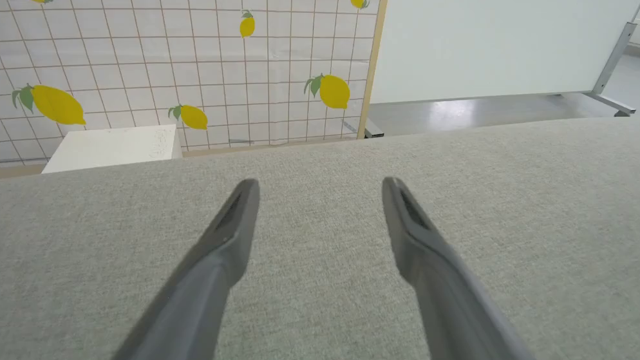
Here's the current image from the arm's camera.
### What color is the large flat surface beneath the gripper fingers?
The surface is grey.

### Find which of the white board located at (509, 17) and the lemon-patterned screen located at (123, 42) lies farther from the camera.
The white board.

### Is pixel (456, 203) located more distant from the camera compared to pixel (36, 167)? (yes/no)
No.

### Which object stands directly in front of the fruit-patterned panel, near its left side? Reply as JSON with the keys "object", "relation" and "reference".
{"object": "white box", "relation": "in front of", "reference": "fruit-patterned panel"}

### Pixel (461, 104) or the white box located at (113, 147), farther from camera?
Pixel (461, 104).

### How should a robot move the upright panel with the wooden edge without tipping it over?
Hold its frame and move it slowly.

